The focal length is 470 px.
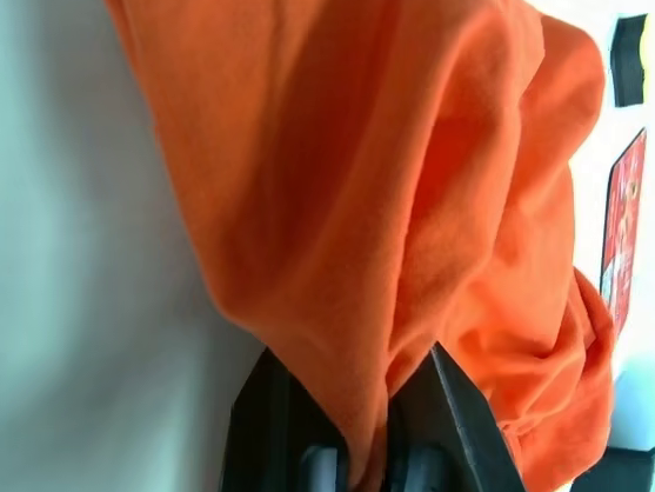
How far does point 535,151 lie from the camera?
0.393 ft

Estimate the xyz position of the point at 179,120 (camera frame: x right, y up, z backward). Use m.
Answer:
(-0.019, 0.016, -0.060)

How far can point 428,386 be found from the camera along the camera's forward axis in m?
0.062

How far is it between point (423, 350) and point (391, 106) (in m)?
0.032

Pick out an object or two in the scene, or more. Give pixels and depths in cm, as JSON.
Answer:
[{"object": "orange cloth", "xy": [379, 186], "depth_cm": 5.8}]

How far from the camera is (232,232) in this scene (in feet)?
0.206

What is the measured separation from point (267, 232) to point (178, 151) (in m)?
0.016

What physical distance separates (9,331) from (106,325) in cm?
1.3

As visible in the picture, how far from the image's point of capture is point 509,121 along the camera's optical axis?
2.59 inches

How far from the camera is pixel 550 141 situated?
0.121 metres

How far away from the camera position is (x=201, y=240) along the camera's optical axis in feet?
0.204

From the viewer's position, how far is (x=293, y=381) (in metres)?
0.061

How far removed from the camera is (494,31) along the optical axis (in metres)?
0.064

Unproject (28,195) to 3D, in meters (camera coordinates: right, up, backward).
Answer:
(-0.040, 0.007, -0.061)

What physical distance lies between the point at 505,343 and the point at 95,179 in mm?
112
